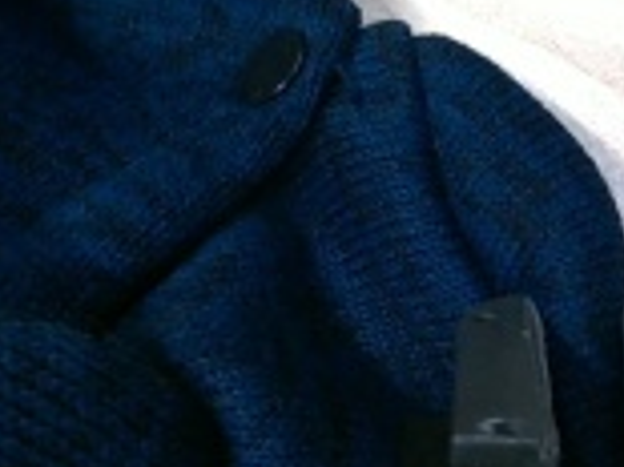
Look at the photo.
Is the gap between the camera and point (529, 154) smaller than 8.6 in? True or false? true
Checking: how far is point (473, 456) from my camera right now, in inches? 2.7 in
I'd like the distance from the camera to point (146, 150). Measure in inches. 4.4 in
Tell me the distance from the viewpoint to point (420, 255). Measure in inches. 3.7 in
